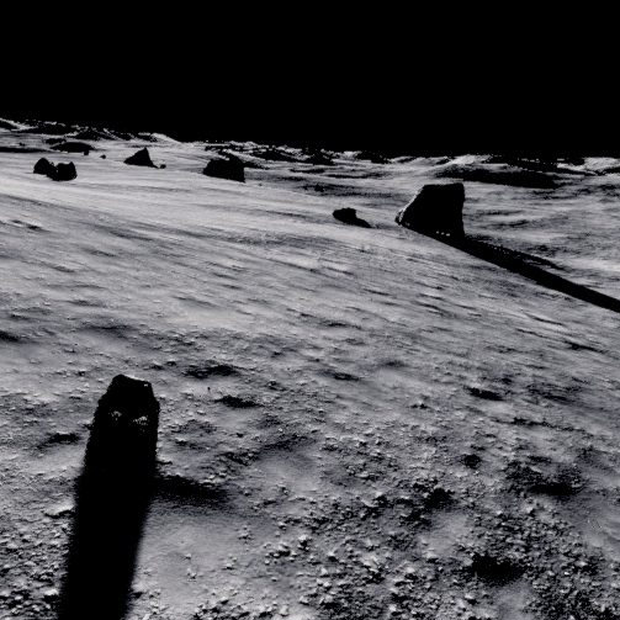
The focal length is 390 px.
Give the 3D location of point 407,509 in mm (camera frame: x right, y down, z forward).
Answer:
(1296, 2640, 5082)

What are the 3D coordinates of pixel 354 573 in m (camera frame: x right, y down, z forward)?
(0.48, 2.79, 4.09)

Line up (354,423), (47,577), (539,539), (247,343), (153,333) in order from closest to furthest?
(47,577) → (539,539) → (354,423) → (153,333) → (247,343)

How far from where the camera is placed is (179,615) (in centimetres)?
335

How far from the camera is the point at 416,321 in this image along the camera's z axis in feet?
41.6

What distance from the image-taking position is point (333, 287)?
14203 mm

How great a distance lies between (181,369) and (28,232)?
820 centimetres

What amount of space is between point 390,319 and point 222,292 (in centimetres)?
509

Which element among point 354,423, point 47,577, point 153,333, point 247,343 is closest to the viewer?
point 47,577

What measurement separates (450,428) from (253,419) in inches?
143

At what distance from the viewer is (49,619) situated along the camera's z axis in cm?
313

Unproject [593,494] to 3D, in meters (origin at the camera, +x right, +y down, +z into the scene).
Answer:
(4.71, 3.07, 6.18)

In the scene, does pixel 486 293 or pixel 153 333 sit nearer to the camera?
pixel 153 333

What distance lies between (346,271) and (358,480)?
41.0 feet

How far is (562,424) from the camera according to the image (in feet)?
26.9

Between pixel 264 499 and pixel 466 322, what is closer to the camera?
pixel 264 499

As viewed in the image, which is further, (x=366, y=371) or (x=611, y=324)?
(x=611, y=324)

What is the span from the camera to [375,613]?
147 inches

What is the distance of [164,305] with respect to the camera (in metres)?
9.22

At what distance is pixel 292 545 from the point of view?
13.9 ft

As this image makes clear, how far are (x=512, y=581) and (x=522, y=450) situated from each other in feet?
9.85

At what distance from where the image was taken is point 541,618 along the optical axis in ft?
13.3

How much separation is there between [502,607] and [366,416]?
327 cm
